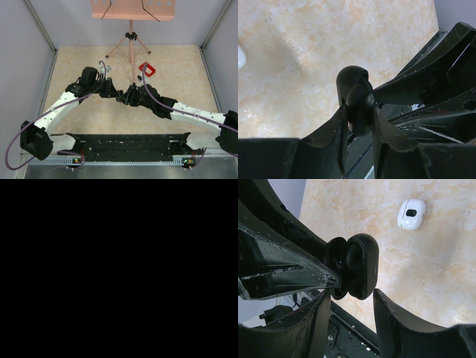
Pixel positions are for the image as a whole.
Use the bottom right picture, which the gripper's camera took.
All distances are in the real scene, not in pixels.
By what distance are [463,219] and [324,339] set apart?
26.0 cm

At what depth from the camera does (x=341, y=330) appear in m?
0.42

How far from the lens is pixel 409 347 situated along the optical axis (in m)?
0.05

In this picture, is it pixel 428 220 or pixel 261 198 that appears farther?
pixel 428 220

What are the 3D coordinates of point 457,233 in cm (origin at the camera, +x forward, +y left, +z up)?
(24.9, -15.7, 5.4)

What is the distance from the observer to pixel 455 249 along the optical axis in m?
0.25

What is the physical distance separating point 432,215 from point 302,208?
18.48 inches

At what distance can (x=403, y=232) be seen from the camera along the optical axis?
0.31 m

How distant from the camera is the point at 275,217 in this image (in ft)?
0.47

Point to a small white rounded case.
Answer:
[411,213]

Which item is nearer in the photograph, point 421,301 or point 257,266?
point 257,266

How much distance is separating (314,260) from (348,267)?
0.094 feet

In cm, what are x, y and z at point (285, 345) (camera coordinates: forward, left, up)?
(4.9, 2.2, -2.4)

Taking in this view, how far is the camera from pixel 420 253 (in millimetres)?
288

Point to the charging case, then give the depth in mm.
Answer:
(363, 262), 134 mm

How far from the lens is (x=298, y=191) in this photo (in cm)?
62.5

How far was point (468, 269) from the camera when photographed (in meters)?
0.24

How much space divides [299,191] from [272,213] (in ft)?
1.86

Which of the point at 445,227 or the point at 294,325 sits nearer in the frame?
the point at 294,325
